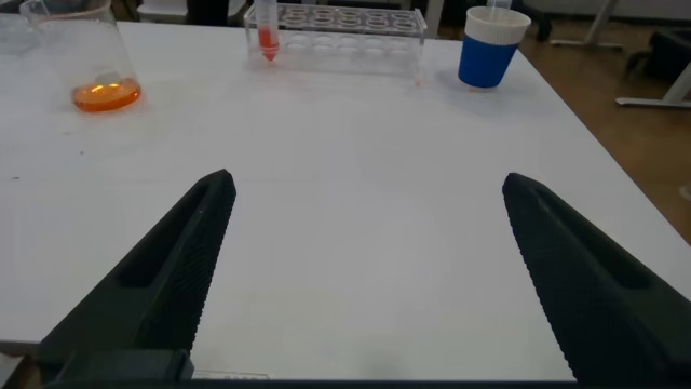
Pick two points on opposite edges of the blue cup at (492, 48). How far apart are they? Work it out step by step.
Actual size ≈ 6.4 cm
Edge pixels: (463, 44), (514, 51)
Apparent size = √((514 - 463)² + (51 - 44)²) = 51 px
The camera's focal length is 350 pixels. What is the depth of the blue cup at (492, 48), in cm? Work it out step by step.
Distance = focal length · actual size / apparent size = 350 · 6.4 / 51 = 43.9 cm
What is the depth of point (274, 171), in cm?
34.7
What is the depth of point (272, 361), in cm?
21.8
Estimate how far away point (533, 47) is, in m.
2.62
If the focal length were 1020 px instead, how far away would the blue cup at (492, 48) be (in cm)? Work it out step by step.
Distance = focal length · actual size / apparent size = 1020 · 6.4 / 51 = 128.0 cm
